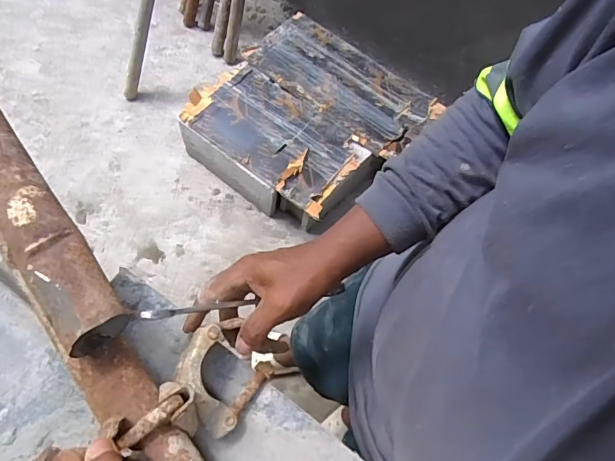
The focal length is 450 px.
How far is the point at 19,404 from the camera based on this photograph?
0.42 metres

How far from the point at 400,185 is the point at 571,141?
18.4 cm

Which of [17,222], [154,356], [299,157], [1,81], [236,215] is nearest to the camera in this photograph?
[17,222]

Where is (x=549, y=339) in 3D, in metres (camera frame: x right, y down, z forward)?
(0.118, 0.051, 0.233)

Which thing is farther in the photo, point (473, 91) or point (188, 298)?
point (188, 298)

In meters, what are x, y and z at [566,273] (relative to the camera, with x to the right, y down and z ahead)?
(0.124, 0.019, 0.225)

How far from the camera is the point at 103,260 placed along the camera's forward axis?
1399mm

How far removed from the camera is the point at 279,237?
1.46 metres

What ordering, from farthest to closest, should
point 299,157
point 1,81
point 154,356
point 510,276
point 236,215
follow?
point 1,81
point 236,215
point 299,157
point 154,356
point 510,276

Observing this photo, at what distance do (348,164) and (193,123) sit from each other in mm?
491

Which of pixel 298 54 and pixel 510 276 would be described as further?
pixel 298 54

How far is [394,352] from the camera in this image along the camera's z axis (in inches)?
14.68

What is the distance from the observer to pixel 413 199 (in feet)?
1.31

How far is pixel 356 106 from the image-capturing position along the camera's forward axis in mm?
1440

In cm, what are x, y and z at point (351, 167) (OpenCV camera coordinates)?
(13.2, -19.7, 135.8)

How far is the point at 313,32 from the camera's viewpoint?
1.57 m

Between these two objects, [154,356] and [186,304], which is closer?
[154,356]

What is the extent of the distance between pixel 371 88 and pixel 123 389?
131.7cm

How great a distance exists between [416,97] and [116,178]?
1.05 metres

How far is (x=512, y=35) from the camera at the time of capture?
54.79 inches

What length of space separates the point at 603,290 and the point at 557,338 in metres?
0.03

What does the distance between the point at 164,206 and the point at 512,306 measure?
1361mm

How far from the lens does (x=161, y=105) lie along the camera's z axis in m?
1.64
